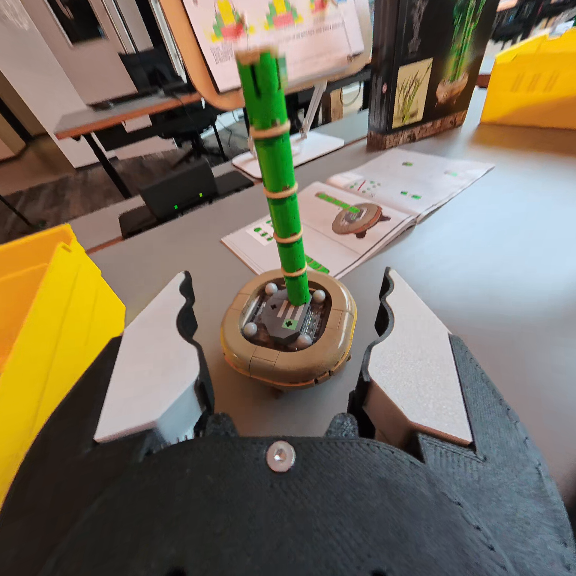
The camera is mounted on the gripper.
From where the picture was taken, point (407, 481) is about 5 cm away.
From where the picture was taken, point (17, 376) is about 12 cm away.
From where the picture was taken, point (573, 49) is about 47 cm away.
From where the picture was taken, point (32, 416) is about 12 cm away.
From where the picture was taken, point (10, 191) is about 333 cm away.
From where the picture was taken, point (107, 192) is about 270 cm away.
